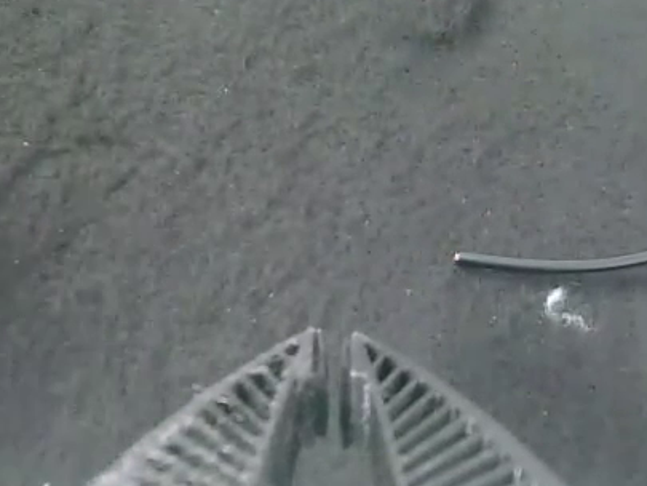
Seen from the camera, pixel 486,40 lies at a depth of 21.1 cm.
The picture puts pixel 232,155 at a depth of 20.4 cm.
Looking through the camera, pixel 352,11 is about 21.9 cm away.
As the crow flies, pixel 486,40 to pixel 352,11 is 4.2 cm.
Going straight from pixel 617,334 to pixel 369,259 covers 6.4 cm.
